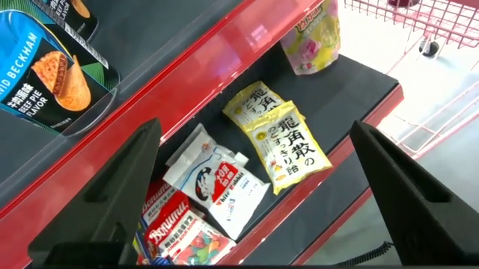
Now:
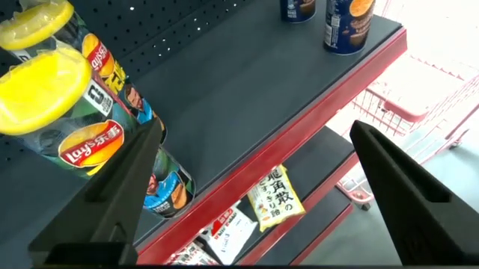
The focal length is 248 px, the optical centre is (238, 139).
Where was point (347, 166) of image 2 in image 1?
[388, 106]
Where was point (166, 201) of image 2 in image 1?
[27, 81]
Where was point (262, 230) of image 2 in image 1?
[276, 192]
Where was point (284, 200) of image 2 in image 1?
[303, 153]
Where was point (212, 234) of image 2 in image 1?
[214, 199]
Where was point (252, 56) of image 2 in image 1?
out of view
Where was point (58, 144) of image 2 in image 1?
out of view
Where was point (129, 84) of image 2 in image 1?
out of view
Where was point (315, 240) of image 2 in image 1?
[348, 211]
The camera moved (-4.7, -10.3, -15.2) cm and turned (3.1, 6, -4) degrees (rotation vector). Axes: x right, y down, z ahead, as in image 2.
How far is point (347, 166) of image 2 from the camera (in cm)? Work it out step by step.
Match in image 1: (388, 106)
Lens distortion: small
Without the rotation = (388, 106) rotated by (-3.1, -6, 4) degrees = (355, 130)
Shift in y = 130 - 166 = -36 px
Pixels from centre = 130 - 139 = -9 px
Depth = (focal length * move down - pixels from centre * move ahead) / shift = (248 * (-10.3) - (-9) * (-15.2)) / (-36) = (-2554.4 - 136.8) / (-36) = -2691.2 / (-36) = 74.8 cm
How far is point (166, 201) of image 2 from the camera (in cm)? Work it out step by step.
Match in image 1: (27, 81)
Lens distortion: small
Without the rotation = (27, 81) rotated by (-3.1, -6, 4) degrees = (-14, 73)
Shift in x = -14 - 166 = -180 px
Pixels from centre = -14 - 238 = -252 px
Depth = (focal length * move right - pixels from centre * move ahead) / shift = (248 * (-4.7) - (-252) * (-15.2)) / (-180) = (-1165.6 - 3830.4) / (-180) = -4996 / (-180) = 27.8 cm
